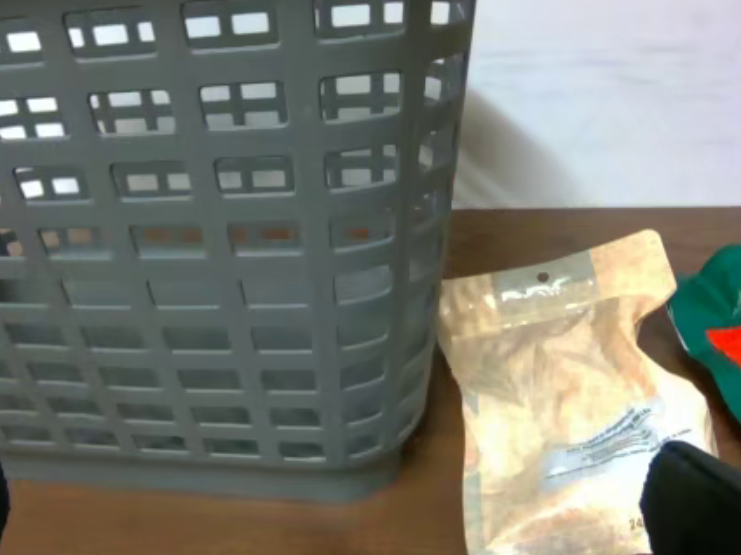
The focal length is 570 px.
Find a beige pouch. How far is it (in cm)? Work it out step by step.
Pixel: (567, 405)
Edge pixels: (463, 439), (688, 382)
Apparent size = √((688 - 463)² + (439 - 382)²) = 232 px
Real size ≈ 11.1 cm
Distance from the camera = focal length · real size / apparent size = 570 · 11.1 / 232 = 27.3 cm
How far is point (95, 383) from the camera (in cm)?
24.8
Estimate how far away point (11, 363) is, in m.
0.247
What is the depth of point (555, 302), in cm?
38.9
